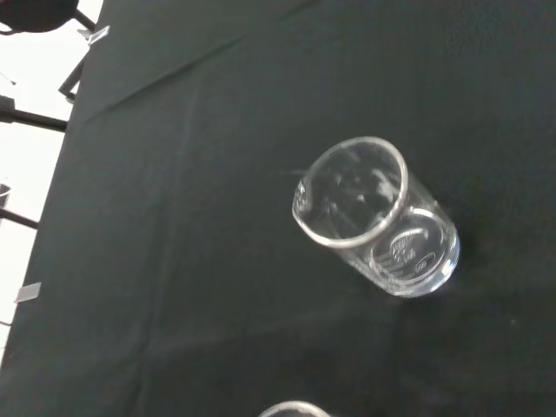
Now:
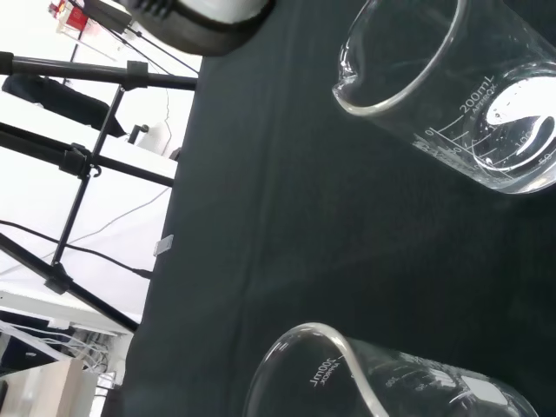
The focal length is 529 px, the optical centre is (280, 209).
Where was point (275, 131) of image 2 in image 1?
[175, 199]
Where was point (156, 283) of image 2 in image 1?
[19, 333]
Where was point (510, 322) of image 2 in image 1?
[399, 391]
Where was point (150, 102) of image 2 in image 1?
out of view
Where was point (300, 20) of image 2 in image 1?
[199, 100]
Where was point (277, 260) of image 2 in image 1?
[182, 323]
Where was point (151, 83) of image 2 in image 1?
[17, 120]
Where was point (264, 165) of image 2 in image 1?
[163, 230]
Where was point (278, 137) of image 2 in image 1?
[178, 206]
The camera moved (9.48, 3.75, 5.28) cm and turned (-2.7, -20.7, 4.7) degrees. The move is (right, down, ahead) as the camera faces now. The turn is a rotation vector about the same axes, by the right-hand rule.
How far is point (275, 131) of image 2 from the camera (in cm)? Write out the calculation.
Same point in image 1: (175, 199)
Lens distortion: small
Corrected for the turn = (175, 199) rotated by (2.7, 20.7, -4.7) degrees = (367, 175)
Shift in x = 367 - 275 = 92 px
Pixels from centre = 367 - 280 = 87 px
Depth = (focal length * move right - pixels from centre * move ahead) / shift = (529 * 9.48 - 87 * 5.28) / 92 = (5014.92 - 459.36) / 92 = 4555.56 / 92 = 49.5 cm
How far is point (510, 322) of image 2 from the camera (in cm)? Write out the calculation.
Same point in image 1: (399, 391)
Lens distortion: small
Corrected for the turn = (399, 391) rotated by (2.7, 20.7, -4.7) degrees = (641, 371)
Shift in x = 641 - 510 = 131 px
Pixels from centre = 641 - 280 = 361 px
Depth = (focal length * move right - pixels from centre * move ahead) / shift = (529 * 9.48 - 361 * 5.28) / 131 = (5014.92 - 1906.08) / 131 = 3108.84 / 131 = 23.7 cm
